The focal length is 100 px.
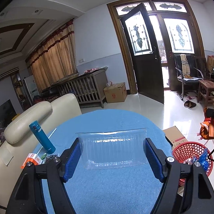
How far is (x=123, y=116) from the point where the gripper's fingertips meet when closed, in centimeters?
59.1

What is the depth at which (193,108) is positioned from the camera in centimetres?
137.2

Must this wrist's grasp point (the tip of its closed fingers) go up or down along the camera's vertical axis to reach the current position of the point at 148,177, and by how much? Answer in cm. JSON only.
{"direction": "down", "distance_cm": 20.8}

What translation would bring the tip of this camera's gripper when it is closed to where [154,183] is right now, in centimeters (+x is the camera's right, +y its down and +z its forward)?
(15.3, 21.6, 11.5)

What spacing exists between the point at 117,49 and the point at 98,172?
2.614 metres

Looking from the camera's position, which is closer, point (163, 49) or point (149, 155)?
point (149, 155)

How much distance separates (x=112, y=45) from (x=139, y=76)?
1.081m

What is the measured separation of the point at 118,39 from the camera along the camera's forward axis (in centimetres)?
210.7

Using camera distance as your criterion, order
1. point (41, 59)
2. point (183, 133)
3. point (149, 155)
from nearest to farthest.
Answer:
point (149, 155)
point (183, 133)
point (41, 59)

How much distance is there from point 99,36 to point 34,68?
3.132 m

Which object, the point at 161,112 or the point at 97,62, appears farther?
the point at 97,62

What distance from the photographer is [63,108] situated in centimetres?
96.7

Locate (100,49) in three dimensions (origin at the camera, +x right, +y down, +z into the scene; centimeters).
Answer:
(-18.7, -156.3, 240.2)

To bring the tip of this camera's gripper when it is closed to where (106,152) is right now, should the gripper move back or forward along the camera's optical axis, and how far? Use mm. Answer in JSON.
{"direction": "back", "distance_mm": 23}

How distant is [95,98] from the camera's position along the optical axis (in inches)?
94.17

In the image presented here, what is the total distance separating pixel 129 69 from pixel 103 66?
2.341 feet

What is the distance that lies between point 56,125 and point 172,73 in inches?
104.74

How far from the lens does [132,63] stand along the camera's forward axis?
2.350 metres

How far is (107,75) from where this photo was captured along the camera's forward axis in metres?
2.708

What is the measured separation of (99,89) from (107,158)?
225.5 centimetres

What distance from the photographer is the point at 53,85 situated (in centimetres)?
254.6

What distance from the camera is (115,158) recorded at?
103 millimetres

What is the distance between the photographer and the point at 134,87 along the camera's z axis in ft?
8.639

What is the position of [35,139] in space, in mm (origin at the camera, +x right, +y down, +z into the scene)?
(-608, 263, 660)

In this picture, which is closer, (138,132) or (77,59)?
(138,132)

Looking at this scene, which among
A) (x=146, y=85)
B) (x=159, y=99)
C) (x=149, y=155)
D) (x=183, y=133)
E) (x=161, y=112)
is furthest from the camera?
(x=146, y=85)

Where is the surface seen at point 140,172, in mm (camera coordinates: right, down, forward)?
(123, 244, 304)
